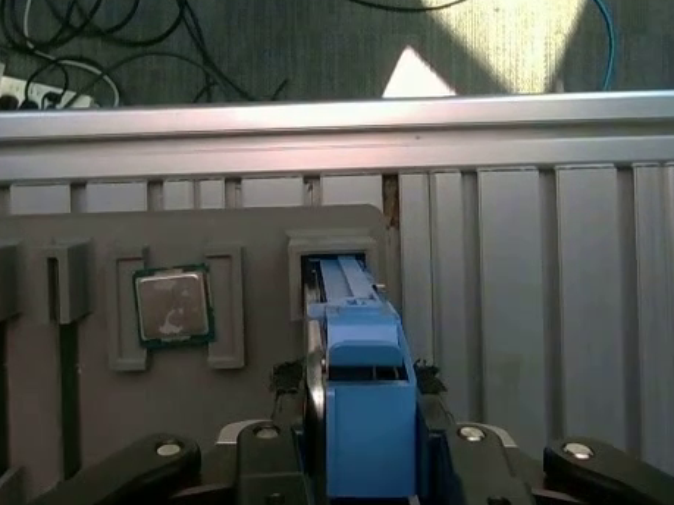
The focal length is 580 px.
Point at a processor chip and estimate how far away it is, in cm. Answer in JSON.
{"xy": [172, 301], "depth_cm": 27.5}
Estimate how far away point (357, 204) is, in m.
0.287
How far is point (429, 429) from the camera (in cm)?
12.0
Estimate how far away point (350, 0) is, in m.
1.128
